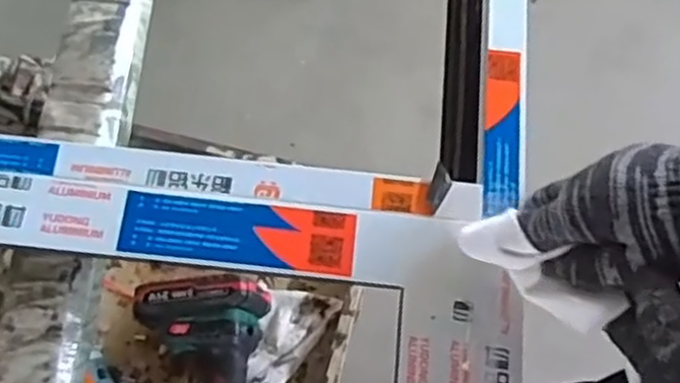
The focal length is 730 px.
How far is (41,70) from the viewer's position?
1497 mm

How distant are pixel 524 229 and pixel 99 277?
1.037ft

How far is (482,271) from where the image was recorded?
48.3 cm

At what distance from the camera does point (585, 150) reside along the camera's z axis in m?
1.563

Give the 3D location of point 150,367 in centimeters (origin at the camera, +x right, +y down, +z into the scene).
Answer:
(-19.7, 18.3, 73.9)

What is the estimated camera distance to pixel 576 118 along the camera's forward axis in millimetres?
1578

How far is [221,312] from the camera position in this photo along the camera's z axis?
66.7cm

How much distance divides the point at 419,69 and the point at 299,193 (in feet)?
3.914

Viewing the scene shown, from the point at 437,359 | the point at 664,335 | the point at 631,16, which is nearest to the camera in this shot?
the point at 664,335

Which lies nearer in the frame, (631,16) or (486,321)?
(486,321)

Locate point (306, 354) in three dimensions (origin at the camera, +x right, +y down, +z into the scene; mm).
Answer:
(-35, 169, 744)

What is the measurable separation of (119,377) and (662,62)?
137.0 cm

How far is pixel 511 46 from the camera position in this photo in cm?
55.5

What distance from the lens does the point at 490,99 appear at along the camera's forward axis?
53.2 centimetres

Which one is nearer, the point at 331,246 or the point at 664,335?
the point at 664,335

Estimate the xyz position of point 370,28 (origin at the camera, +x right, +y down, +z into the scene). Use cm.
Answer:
(6.6, -35.6, 164.2)

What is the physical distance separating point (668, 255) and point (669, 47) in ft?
4.609

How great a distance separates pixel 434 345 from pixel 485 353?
0.108 feet

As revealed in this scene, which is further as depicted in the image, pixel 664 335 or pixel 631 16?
pixel 631 16

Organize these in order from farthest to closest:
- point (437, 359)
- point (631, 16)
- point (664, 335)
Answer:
point (631, 16) > point (437, 359) > point (664, 335)

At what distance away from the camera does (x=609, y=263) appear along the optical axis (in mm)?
424

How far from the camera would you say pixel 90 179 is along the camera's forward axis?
49.0cm

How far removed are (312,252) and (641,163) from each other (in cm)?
20.5
